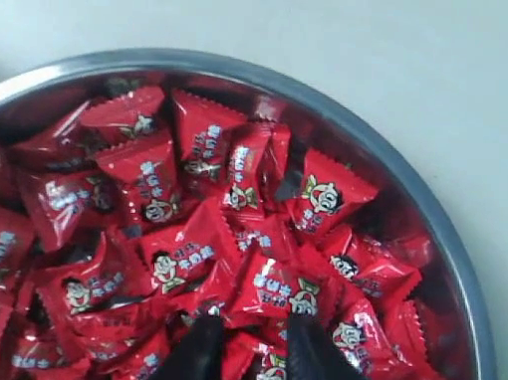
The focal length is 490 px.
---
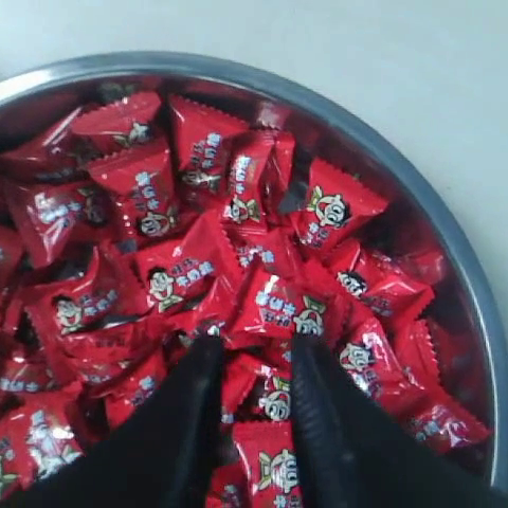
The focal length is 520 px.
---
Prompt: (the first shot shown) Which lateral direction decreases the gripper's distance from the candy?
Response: right

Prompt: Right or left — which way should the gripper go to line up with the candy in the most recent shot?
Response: right

